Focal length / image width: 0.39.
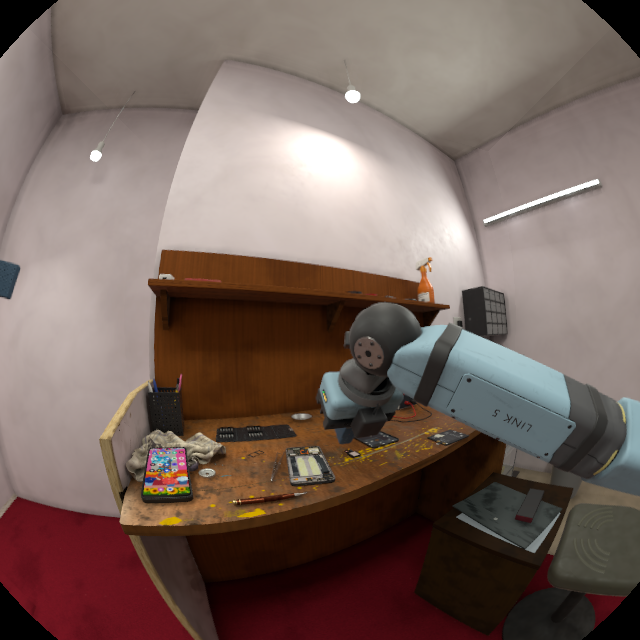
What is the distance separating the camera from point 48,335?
0.714 meters

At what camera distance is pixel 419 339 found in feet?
0.699

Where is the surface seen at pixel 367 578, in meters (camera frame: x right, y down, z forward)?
(0.192, 1.044, 0.602)

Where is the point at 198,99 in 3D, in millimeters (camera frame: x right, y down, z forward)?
(-823, -1494, 1071)

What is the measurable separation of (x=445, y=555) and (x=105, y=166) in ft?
7.755

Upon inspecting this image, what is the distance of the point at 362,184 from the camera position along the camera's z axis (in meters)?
1.106

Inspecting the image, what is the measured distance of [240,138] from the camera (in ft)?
2.712

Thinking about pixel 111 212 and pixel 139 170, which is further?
pixel 139 170

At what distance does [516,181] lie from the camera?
1.257 m

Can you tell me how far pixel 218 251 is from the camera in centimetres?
76.2

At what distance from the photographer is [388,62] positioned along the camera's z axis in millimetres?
876

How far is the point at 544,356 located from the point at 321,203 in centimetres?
166.5

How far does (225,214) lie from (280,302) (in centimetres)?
37.5

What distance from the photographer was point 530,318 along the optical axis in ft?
4.190

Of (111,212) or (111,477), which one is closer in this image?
(111,477)

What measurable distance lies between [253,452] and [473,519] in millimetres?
685

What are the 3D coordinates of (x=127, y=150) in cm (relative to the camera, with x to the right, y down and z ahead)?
(-118.2, -104.1, 94.7)

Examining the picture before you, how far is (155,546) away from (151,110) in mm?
2201

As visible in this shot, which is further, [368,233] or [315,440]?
[368,233]

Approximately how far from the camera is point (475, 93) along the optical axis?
3.122 ft

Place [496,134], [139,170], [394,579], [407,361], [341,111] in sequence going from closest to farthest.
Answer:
1. [407,361]
2. [394,579]
3. [139,170]
4. [341,111]
5. [496,134]

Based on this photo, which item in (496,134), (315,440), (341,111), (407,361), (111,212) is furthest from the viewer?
(496,134)

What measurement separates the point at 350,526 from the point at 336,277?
3.578 feet
